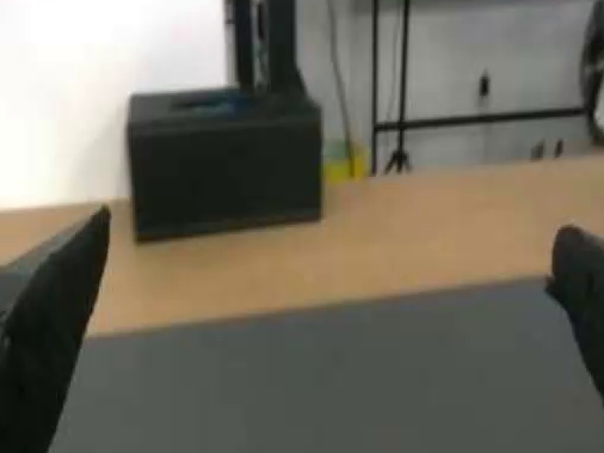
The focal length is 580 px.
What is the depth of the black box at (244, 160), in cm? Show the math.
Real size ≈ 19.3 cm
Edge pixels: (130, 168), (321, 155)
Apparent size = √((321 - 130)² + (168 - 155)²) = 191 px
Distance from the camera = focal length × real size / apparent size = 580 × 19.3 / 191 = 58.6 cm
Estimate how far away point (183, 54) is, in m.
0.67
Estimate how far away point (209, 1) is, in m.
0.66
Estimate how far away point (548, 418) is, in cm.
37.6
